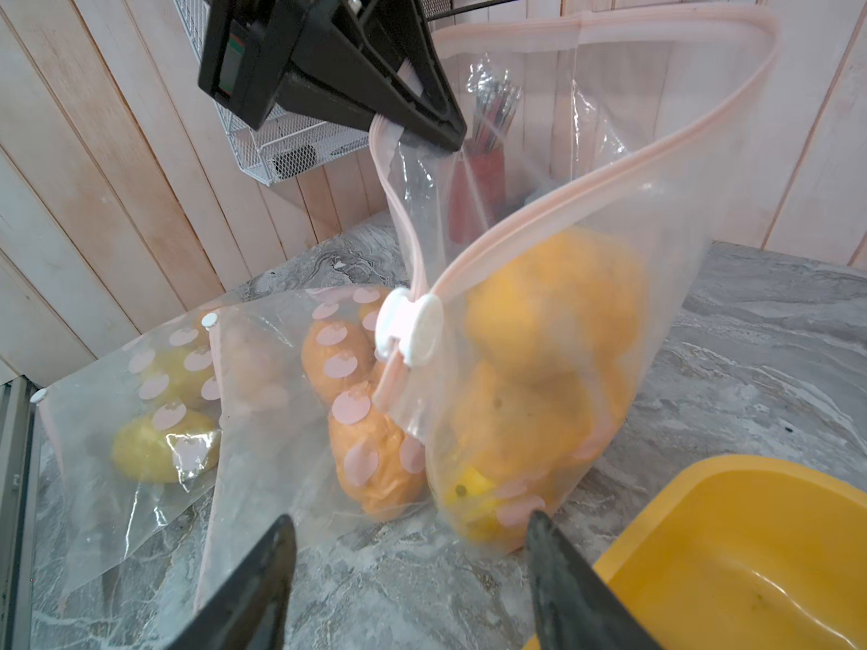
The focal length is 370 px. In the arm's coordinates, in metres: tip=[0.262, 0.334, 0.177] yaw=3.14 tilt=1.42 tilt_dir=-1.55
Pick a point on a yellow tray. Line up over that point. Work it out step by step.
Yellow tray: at (763, 541)
Spot straight below the gripper: below the picture
Error right in the picture ≈ 0.160 m
Error up in the picture ≈ 0.048 m
Picture right, in the arm's axes = (cos(yaw), sin(yaw)) = (cos(3.14), sin(3.14)) = (-1.000, 0.002)
Picture up, in the arm's axes = (-sin(yaw), cos(yaw)) = (-0.002, -1.000)
Move = error right · picture right + error up · picture up = 0.160 · (-1.000, 0.002) + 0.048 · (-0.002, -1.000) = (-0.160, -0.048) m
New position = tip + move = (0.262, 0.334) + (-0.160, -0.048) = (0.102, 0.286) m
Length of the move = √((-0.160)² + (-0.048)²) = 0.167 m
Lined up before the move (within 0.02 m)? 0.167 ≥ 0.02, so no
